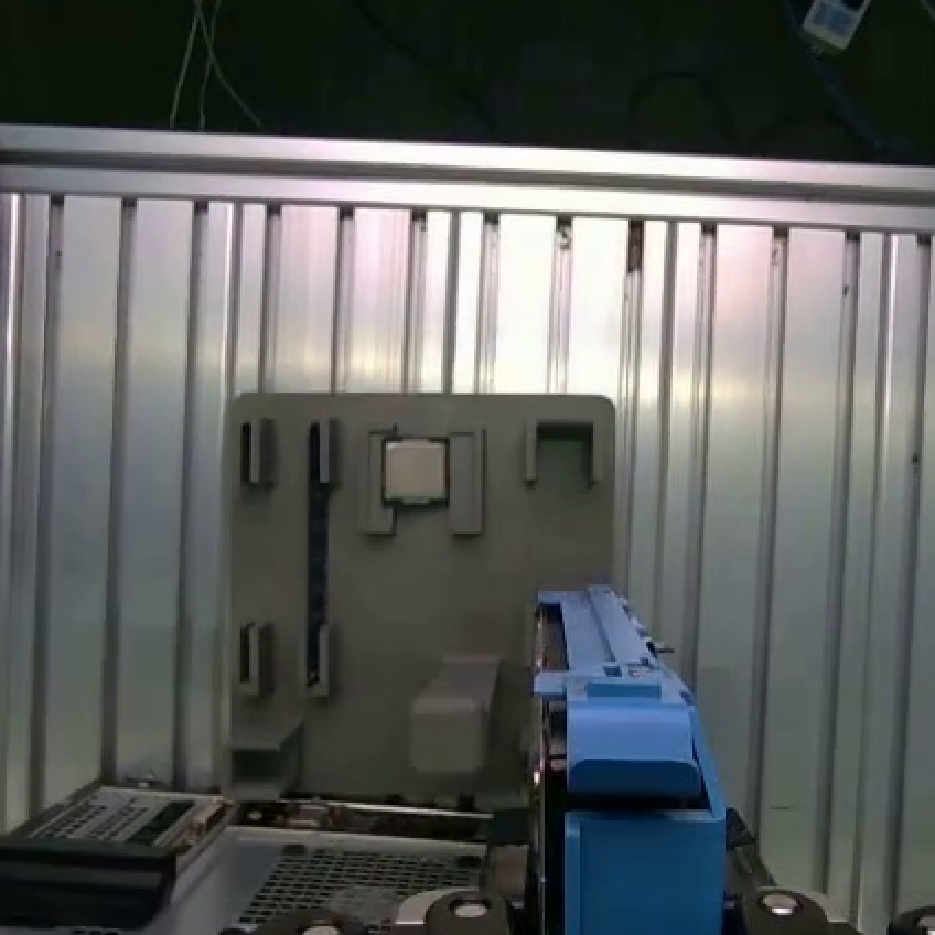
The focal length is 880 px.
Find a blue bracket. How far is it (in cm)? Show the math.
Location: (642, 854)
Endpoints: (568, 809), (720, 794)
Size in the image = √((720 - 568)² + (809 - 794)²) = 153 px
Real size ≈ 2.1 cm
Depth = focal length · real size / size in the image = 880 · 2.1 / 153 = 12.1 cm
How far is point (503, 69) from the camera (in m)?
1.298
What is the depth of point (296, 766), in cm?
46.3
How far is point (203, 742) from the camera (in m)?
0.483
